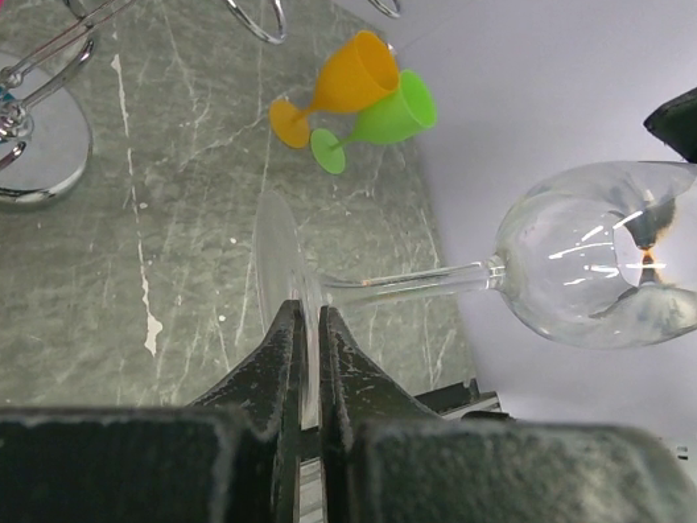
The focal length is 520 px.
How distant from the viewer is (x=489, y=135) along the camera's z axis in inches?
37.47

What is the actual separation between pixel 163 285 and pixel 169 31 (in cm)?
32.4

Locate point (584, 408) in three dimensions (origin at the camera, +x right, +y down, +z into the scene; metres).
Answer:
(0.372, 0.233, 0.838)

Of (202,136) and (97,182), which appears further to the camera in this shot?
(202,136)

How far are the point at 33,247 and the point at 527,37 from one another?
85.0 centimetres

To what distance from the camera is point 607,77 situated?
0.825 m

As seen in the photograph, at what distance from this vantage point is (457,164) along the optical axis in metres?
0.992

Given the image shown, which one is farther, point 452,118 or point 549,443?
point 452,118

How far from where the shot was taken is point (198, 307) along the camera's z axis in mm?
525

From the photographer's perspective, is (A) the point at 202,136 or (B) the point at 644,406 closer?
(A) the point at 202,136

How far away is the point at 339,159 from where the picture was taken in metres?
0.793

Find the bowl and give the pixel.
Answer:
(618,254)

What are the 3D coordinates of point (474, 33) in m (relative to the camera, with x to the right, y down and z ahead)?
(0.237, -0.431, 0.976)

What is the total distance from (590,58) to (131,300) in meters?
0.788

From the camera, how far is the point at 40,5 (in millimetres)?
486

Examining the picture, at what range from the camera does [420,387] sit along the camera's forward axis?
0.780 metres

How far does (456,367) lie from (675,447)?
14.64 inches

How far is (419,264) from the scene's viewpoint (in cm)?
88.1
